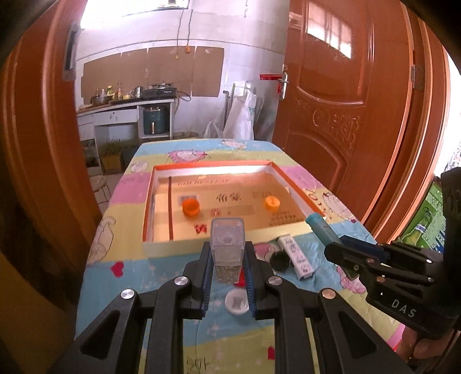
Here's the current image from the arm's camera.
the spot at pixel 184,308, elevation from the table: 5 inches
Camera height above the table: 8 inches
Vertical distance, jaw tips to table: 4 inches
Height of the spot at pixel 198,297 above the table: 5 inches
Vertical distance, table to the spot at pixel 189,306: 5 inches
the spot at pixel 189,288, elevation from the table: 5 inches
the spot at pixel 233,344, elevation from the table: 0 inches
